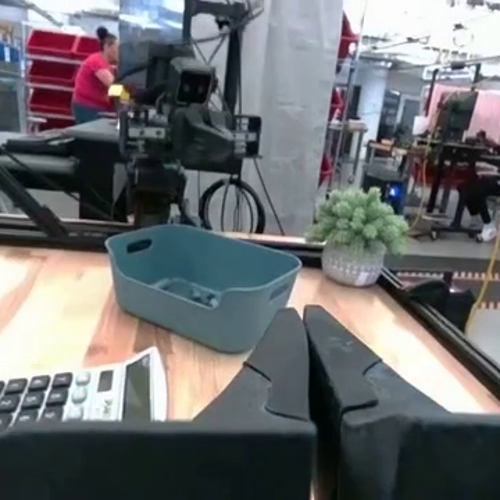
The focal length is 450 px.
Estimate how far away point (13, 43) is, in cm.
471.9
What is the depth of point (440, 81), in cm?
490.5
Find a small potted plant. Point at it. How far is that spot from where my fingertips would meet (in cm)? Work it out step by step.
Where the fingertips would meet: at (291, 328), depth ~ 10.9 cm
Small potted plant: at (360, 229), depth ~ 63.9 cm
Ahead = object depth - fingertip depth = 63.9 - 10.9 = 53.0 cm
Right of the fingertips ~ 14.9 cm
Down from the fingertips ~ -5.0 cm
Straight-line distance = sqrt(ahead**2 + right**2 + down**2) = sqrt(53.0**2 + 14.9**2 + (-5.0)**2) = 55.3 cm
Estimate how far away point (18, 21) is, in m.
4.67
